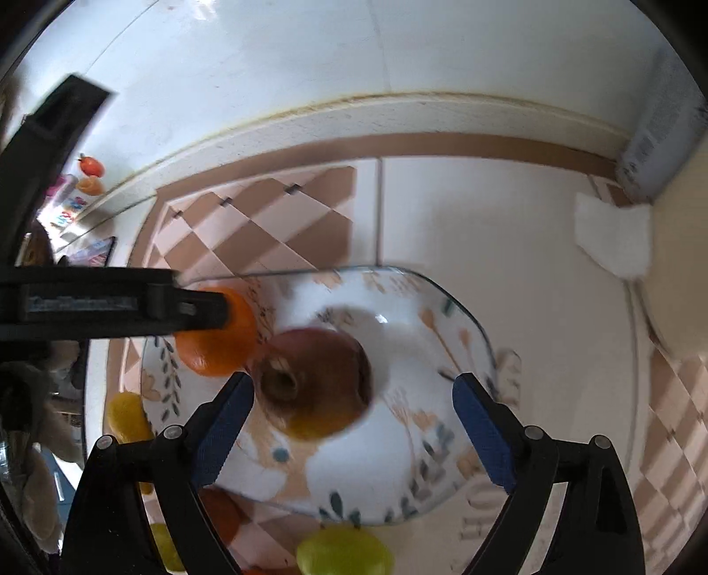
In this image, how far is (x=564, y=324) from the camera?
0.509ft

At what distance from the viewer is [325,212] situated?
0.743 ft

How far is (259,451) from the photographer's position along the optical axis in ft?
0.551

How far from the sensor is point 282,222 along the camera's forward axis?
0.768 ft

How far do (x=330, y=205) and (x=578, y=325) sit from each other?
0.743 ft

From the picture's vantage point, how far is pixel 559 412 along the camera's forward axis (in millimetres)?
138

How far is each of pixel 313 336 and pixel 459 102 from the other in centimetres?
23.9

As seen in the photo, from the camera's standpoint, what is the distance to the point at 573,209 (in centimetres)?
17.7

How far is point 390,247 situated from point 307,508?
19.3 cm

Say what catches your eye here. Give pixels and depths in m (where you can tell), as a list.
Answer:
- crumpled tissue [613, 235]
- reddish-brown apple [316, 381]: 0.121 m

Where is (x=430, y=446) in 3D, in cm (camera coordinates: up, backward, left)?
(-8.9, -14.5, -4.8)

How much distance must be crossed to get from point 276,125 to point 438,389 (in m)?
0.279

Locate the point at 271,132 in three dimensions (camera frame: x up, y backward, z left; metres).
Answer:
(0.177, -0.242, 0.086)

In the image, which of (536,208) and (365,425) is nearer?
(365,425)

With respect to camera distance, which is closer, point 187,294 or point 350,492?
point 187,294

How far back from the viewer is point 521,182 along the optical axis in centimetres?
19.6

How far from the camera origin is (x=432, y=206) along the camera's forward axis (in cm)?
20.6

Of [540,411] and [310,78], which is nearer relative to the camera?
[540,411]
